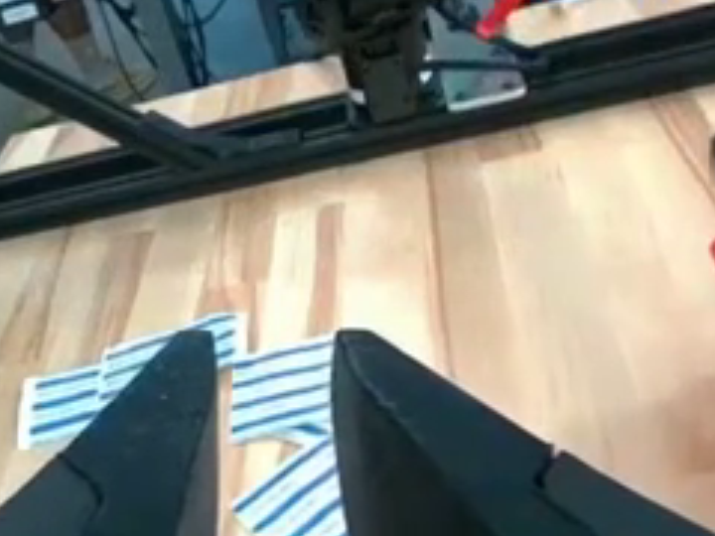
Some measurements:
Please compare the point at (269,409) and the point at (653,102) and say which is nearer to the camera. the point at (269,409)
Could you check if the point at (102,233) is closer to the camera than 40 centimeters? no
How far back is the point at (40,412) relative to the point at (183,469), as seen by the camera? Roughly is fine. about 46 centimeters
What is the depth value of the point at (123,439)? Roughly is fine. about 8 centimeters
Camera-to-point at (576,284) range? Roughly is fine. about 51 centimeters
